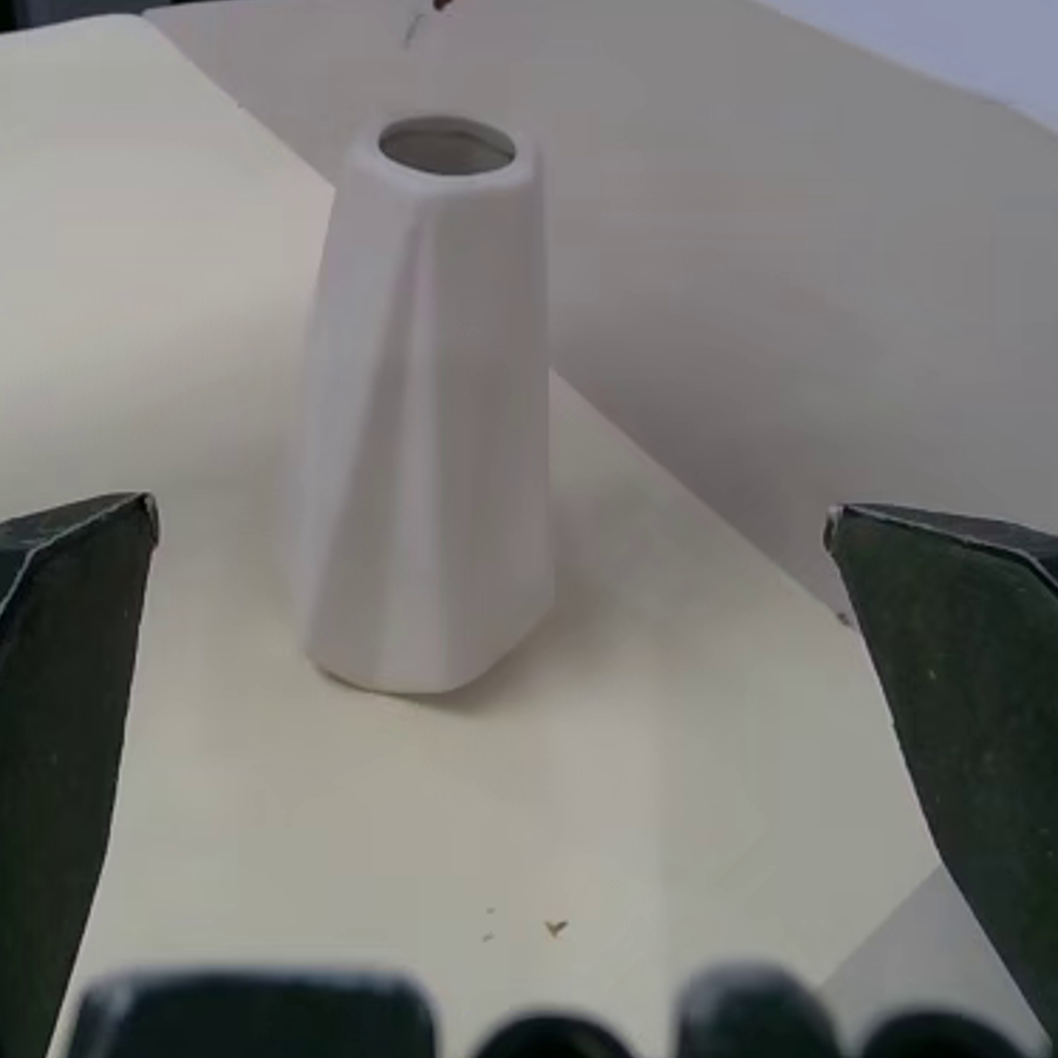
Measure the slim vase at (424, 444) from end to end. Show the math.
Real size ≈ 14.8 cm
Edges: (424, 117), (424, 691)
Apparent size = 691 - 117 = 574 px
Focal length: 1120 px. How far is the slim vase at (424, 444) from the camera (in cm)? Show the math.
Depth = focal length * real size / apparent size = 1120 * 14.8 / 574 = 28.9 cm
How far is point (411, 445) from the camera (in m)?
0.260
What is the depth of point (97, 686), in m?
0.087
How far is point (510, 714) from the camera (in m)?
0.316
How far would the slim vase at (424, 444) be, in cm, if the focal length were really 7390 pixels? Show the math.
Depth = focal length * real size / apparent size = 7390 * 14.8 / 574 = 190.5 cm
